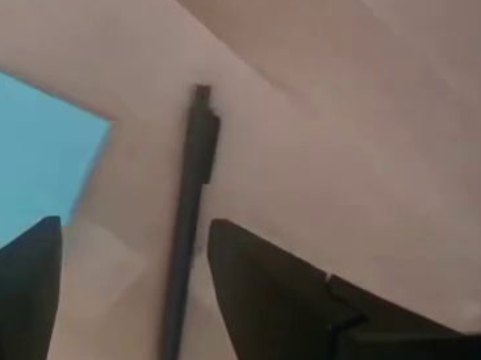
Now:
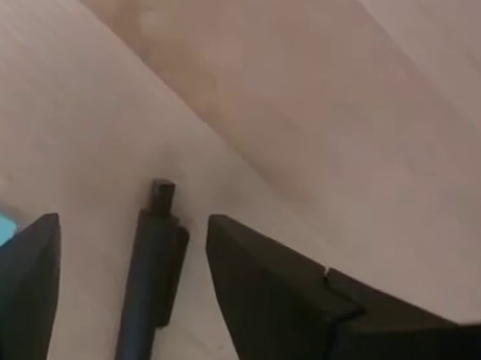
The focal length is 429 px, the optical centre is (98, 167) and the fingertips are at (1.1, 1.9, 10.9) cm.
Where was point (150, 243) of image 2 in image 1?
[196, 126]
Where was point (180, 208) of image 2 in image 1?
[214, 102]
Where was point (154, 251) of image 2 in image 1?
[199, 131]
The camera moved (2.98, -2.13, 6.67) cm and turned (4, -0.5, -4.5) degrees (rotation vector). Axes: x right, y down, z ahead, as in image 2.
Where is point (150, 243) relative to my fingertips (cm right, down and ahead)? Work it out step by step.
In image 1: (196, 126)
Lens distortion: small
With the camera's turn undone = (196, 126) rotated by (-4, 0.5, 4.5) degrees = (201, 164)
Shift in y = 164 - 243 = -79 px
Pixels from centre = 164 - 167 = -3 px
Depth = (focal length * move down - pixels from centre * move ahead) / shift = (429 * (-2.13) - (-3) * 6.67) / (-79) = (-913.77 - (-20.01)) / (-79) = -893.76 / (-79) = 11.3 cm
Right of the camera = (x - centre x) * depth / focal length = (150 - 98) * 11.3 / 429 = 1.4 cm
Down from the camera = (y - centre y) * depth / focal length = (243 - 167) * 11.3 / 429 = 2.0 cm
From the fingertips = (right, down, depth) - fingertips = (1.4, 2.0, 11.3) - (1.1, 1.9, 10.9) = (0.3, 0.1, 0.4) cm
Between the fingers? yes
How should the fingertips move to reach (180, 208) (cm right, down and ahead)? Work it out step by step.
In image 1: (214, 102)
Lens distortion: small
With the camera's turn undone = (214, 102) rotated by (-4, 0.5, 4.5) degrees = (221, 142)
Shift in y = 142 - 208 = -66 px
Pixels from centre = 142 - 167 = -25 px
Depth = (focal length * move down - pixels from centre * move ahead) / shift = (429 * (-2.13) - (-25) * 6.67) / (-66) = (-913.77 - (-166.75)) / (-66) = -747.02 / (-66) = 11.3 cm
Right of the camera = (x - centre x) * depth / focal length = (180 - 98) * 11.3 / 429 = 2.2 cm
Down from the camera = (y - centre y) * depth / focal length = (208 - 167) * 11.3 / 429 = 1.1 cm
From the fingertips = (right, down, depth) - fingertips = (2.2, 1.1, 11.3) - (1.1, 1.9, 10.9) = (1.1, -0.8, 0.4) cm
Between the fingers? maybe
